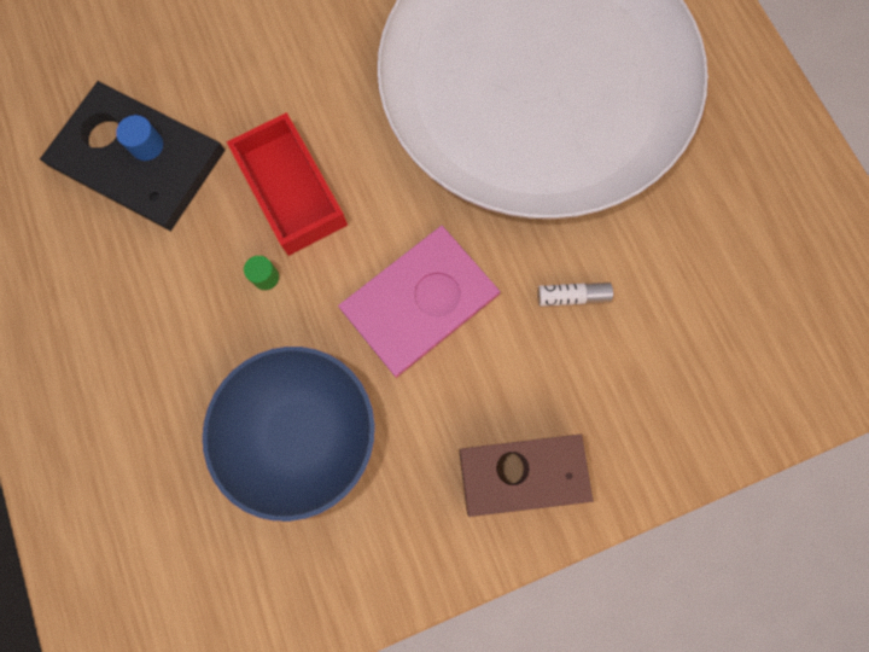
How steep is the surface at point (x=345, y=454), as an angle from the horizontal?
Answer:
36°
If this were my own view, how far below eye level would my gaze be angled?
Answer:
77°
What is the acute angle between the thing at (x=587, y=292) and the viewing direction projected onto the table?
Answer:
90°
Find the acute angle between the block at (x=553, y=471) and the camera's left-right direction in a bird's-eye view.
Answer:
7°
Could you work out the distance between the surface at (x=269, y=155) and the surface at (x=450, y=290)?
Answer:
17 centimetres
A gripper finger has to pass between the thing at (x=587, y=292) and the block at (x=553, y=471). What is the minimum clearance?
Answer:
9 centimetres
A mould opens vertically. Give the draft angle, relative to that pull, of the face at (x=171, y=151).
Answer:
90°
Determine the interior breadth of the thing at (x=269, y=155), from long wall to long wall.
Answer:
4 centimetres
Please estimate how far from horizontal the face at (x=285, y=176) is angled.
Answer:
0°
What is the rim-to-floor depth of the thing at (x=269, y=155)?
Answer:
2 centimetres
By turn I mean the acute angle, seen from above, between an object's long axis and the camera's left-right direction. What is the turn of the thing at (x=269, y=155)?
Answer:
61°
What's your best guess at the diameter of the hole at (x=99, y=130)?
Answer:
3 centimetres
